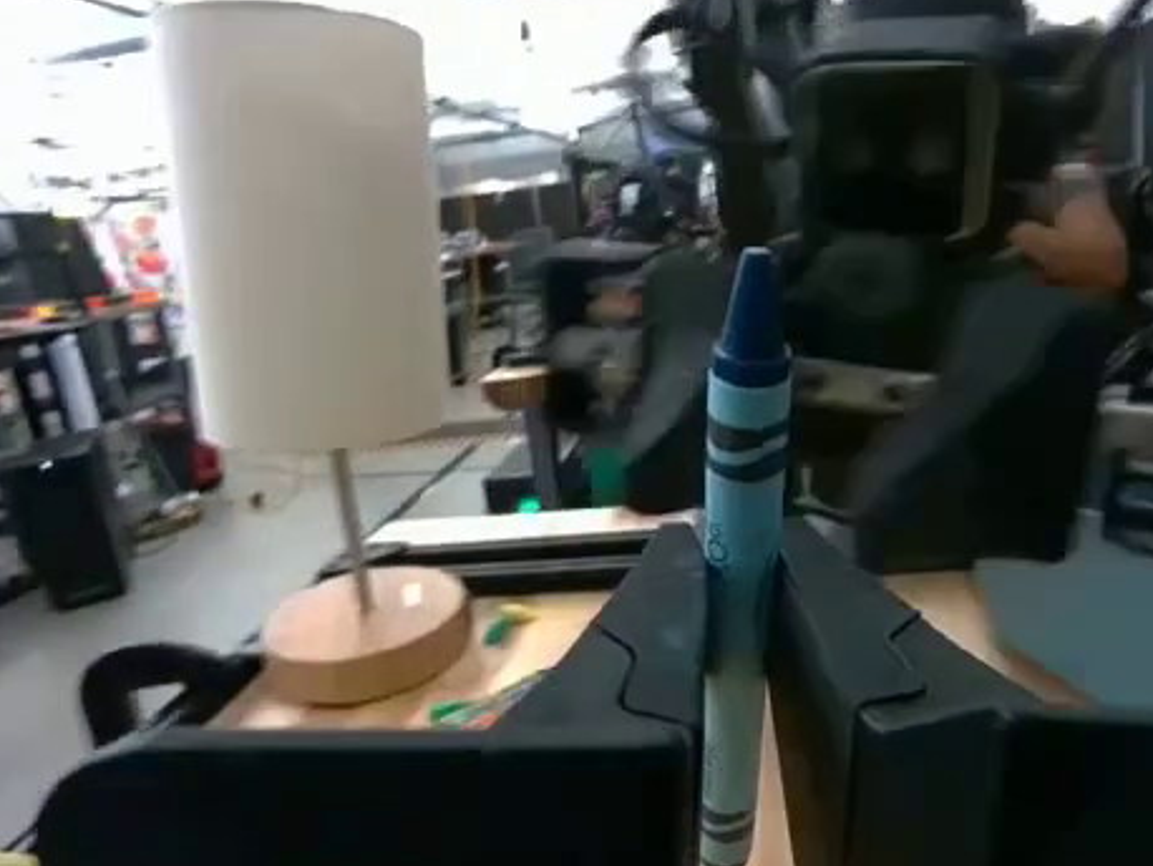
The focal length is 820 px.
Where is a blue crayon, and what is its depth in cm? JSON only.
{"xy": [751, 376], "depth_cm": 8.4}
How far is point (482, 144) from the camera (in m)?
5.382
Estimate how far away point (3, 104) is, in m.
4.605
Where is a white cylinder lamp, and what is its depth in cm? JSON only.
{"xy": [293, 79], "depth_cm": 43.6}
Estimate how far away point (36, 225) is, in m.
3.900
